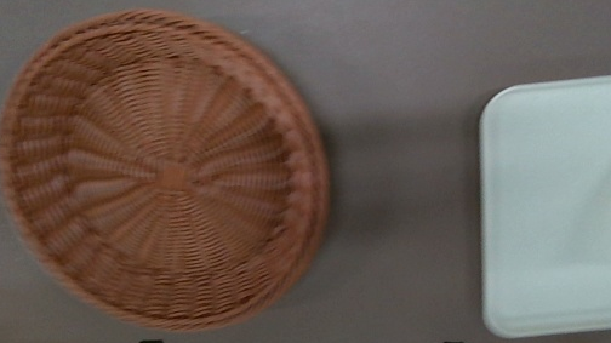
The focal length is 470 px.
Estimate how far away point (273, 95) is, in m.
0.385
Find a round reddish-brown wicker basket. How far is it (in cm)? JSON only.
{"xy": [163, 160], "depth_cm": 44.7}
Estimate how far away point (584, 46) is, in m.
0.423
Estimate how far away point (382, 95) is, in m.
0.438
